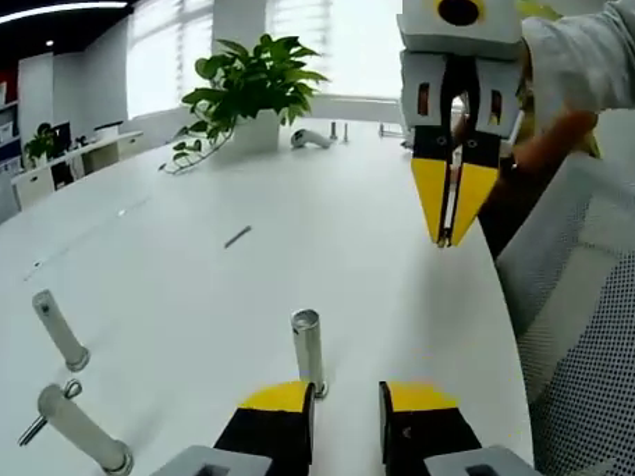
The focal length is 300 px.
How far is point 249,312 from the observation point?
22.6 centimetres

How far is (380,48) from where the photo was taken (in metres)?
1.916

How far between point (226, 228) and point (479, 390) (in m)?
0.329

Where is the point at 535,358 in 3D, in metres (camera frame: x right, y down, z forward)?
(0.179, 0.099, 0.178)

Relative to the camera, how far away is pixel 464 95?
0.164m

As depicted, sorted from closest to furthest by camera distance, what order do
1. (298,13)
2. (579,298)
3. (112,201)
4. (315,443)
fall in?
1. (315,443)
2. (579,298)
3. (112,201)
4. (298,13)

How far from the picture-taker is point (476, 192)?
0.448 ft

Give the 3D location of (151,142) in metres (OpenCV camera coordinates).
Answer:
(-2.167, -1.243, 3.221)

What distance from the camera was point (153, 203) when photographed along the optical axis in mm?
470

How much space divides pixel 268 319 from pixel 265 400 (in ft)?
0.445

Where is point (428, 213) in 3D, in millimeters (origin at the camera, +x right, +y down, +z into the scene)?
(59, -14, 150)

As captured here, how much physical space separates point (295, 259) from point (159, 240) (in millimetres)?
191

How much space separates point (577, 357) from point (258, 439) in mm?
222

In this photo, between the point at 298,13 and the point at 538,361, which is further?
the point at 298,13

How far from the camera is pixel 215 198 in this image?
1.561 feet

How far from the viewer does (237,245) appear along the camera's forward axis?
324mm

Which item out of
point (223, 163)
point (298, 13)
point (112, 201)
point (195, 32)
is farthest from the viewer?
point (195, 32)

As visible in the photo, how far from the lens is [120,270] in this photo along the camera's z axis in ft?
0.915

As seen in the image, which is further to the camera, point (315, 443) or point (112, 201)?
point (112, 201)

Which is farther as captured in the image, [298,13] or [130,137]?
[130,137]

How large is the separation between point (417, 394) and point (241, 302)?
17.9 cm

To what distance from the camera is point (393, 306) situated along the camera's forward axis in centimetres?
22.8

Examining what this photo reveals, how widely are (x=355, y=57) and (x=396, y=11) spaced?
528 mm
